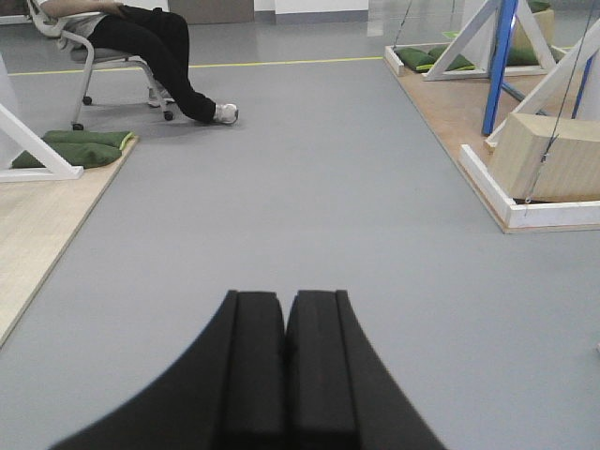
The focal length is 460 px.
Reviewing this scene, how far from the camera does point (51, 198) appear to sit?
1928mm

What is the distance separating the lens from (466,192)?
6.062 ft

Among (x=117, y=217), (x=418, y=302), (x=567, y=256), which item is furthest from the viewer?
(x=117, y=217)

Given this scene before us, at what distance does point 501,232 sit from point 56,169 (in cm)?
181.5

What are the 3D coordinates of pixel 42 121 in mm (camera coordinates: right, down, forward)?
(-1463, -495, 2785)

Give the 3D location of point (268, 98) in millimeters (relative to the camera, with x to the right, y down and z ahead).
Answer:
(-127, -666, 2925)

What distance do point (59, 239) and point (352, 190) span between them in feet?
3.68

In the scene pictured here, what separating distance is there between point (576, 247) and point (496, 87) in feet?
2.97

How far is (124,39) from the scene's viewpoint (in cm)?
237.5

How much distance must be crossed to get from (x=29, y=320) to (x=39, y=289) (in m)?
0.13

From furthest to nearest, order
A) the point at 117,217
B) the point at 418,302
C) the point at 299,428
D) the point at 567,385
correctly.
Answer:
1. the point at 117,217
2. the point at 418,302
3. the point at 567,385
4. the point at 299,428

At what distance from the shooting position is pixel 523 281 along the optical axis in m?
1.39

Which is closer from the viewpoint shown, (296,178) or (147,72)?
(296,178)

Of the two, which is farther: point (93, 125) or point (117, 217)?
point (93, 125)

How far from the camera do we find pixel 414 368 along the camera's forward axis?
3.753 feet

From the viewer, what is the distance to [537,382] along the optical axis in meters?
1.10

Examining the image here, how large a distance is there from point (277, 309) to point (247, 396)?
2.73 inches

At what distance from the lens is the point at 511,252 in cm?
151.3

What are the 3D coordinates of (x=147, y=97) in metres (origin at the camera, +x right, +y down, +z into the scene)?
(-0.924, -0.699, 3.055)

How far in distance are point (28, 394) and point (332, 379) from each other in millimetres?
1292

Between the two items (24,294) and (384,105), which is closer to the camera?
(24,294)

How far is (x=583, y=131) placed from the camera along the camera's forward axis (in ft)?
5.18

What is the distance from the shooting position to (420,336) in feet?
4.05
